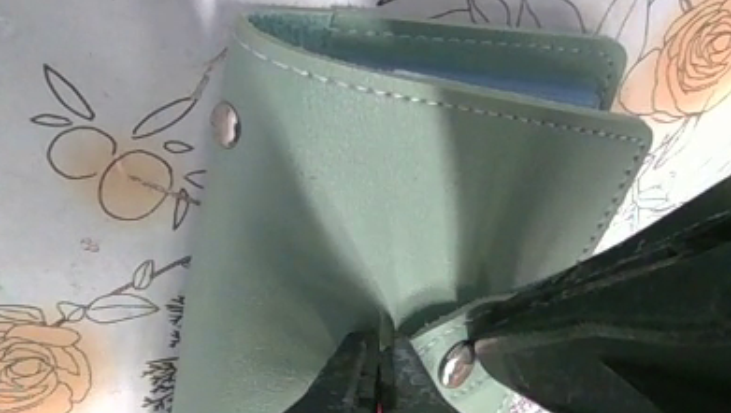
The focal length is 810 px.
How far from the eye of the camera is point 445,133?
0.128 m

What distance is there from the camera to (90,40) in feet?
0.382

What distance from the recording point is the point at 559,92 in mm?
146

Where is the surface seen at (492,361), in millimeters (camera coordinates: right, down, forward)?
(24, 29, 149)

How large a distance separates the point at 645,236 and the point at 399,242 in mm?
40

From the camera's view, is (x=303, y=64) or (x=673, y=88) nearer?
(x=303, y=64)

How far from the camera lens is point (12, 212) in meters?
0.125

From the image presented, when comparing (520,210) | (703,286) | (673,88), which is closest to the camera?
(703,286)

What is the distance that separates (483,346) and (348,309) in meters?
0.027

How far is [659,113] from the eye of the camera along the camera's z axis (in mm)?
165

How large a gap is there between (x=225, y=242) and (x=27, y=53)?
0.137ft

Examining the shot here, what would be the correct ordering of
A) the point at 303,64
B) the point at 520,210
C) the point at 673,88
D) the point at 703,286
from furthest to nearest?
the point at 673,88
the point at 520,210
the point at 303,64
the point at 703,286

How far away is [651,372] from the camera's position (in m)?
0.115

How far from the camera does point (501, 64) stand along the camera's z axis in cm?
14.0

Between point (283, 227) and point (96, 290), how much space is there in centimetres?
3.4

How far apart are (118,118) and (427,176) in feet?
0.160

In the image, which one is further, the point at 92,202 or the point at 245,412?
the point at 245,412

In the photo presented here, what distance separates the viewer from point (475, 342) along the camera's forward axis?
0.493 feet

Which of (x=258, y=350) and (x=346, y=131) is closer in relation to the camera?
(x=346, y=131)

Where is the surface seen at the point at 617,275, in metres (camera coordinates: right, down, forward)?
(0.037, 0.010, 0.116)

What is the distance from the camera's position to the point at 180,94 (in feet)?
0.411

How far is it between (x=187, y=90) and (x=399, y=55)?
0.112 ft

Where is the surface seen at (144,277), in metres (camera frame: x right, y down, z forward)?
(-0.038, 0.012, 0.139)
